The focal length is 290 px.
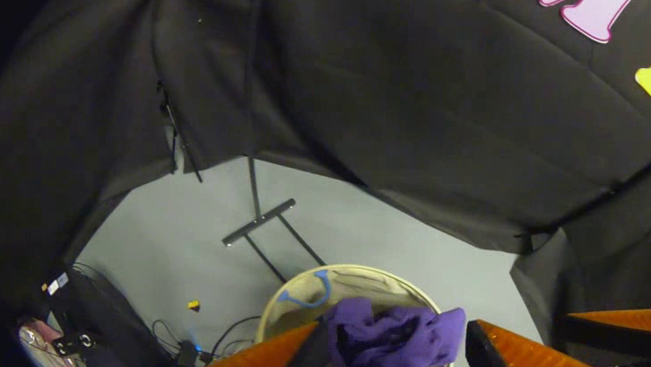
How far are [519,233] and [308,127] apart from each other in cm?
91.9

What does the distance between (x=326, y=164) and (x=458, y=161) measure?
1.612ft

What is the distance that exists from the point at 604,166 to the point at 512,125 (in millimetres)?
352

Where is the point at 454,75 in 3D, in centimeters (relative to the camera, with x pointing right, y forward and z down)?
(29.3, 59.9, -30.4)

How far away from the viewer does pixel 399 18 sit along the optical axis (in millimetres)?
545

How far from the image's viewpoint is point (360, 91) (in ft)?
2.47

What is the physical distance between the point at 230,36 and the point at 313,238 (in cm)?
84.9

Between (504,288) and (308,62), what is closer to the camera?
(308,62)

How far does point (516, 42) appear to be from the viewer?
18.09 inches

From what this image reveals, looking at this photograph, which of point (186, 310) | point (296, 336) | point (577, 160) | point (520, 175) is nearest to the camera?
point (296, 336)

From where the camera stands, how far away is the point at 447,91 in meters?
0.64

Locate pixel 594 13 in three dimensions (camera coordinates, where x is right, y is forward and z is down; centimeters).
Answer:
(52.4, 29.3, -44.8)

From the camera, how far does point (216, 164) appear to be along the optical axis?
1210mm

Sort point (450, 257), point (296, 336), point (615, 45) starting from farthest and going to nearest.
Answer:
1. point (450, 257)
2. point (615, 45)
3. point (296, 336)

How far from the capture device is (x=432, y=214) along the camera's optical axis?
1.01m

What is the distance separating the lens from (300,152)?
42.13 inches

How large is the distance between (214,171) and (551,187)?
4.324 ft

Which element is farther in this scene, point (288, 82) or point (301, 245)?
point (301, 245)

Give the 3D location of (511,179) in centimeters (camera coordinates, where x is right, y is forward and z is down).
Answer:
(56.6, 74.7, -1.9)

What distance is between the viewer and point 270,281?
3.144ft

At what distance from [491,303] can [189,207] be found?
4.219 ft

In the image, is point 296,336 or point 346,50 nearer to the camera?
point 296,336

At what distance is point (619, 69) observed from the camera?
1.136 feet
